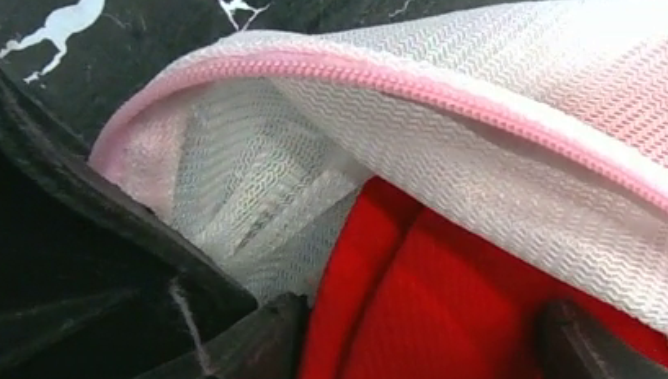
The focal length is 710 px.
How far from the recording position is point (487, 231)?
114 mm

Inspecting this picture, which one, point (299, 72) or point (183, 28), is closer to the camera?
point (299, 72)

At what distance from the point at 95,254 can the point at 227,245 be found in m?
0.03

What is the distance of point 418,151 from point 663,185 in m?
0.04

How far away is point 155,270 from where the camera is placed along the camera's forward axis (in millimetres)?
120

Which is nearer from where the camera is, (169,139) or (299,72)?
(299,72)

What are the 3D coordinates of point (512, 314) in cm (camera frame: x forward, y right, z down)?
(12.8, 3.3, 2.3)

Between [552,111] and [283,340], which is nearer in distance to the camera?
[552,111]

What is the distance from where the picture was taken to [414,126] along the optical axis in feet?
0.35

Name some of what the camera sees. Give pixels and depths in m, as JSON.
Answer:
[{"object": "red bra", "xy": [433, 271], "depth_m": 0.128}]

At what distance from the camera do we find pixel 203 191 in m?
0.13

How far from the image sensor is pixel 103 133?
11.6cm

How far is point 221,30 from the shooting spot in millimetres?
181

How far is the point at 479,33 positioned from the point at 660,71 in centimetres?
2.8

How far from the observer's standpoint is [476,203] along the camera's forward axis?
0.368ft

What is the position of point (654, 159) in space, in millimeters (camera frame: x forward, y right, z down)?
(98, 47, -5)

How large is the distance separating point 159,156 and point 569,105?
6.6 centimetres

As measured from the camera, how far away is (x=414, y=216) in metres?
0.13
